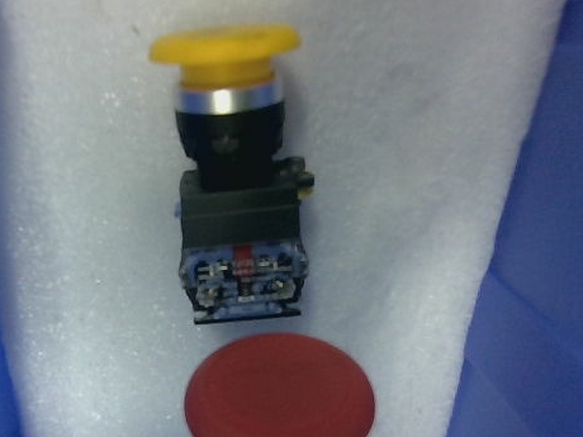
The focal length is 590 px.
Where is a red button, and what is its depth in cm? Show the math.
Location: (279, 404)
Edge pixels: (185, 404), (374, 404)
Apparent size = 374 - 185 = 189 px
Physical size ~ 4.4 cm
Distance from the camera = focal length * physical size / apparent size = 590 * 4.4 / 189 = 13.7 cm
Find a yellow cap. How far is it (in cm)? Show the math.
Location: (223, 56)
Edge pixels: (162, 63), (285, 51)
Apparent size = sqrt((285 - 162)**2 + (63 - 51)**2) = 124 px
Physical size ~ 3.1 cm
Distance from the camera = focal length * physical size / apparent size = 590 * 3.1 / 124 = 14.8 cm
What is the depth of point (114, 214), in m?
0.195
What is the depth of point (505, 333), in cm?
19.0
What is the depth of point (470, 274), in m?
0.204
